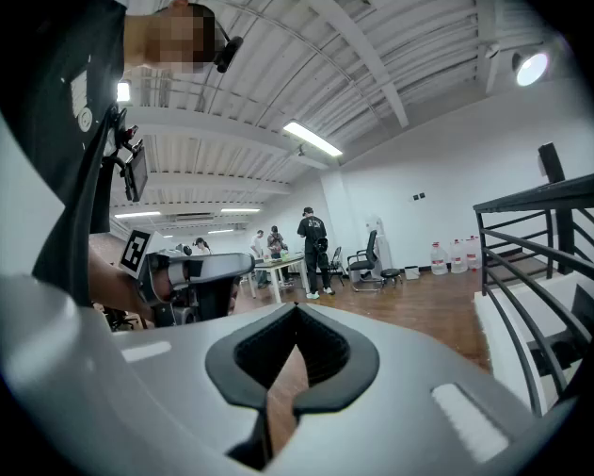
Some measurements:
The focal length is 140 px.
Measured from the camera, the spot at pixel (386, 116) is 181 centimetres away.
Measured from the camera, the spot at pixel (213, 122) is 140 centimetres away.
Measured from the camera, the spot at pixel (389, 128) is 190 centimetres away.
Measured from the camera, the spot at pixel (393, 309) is 120 centimetres away.
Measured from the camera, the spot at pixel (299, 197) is 370 centimetres away.
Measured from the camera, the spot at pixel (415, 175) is 182 centimetres away.
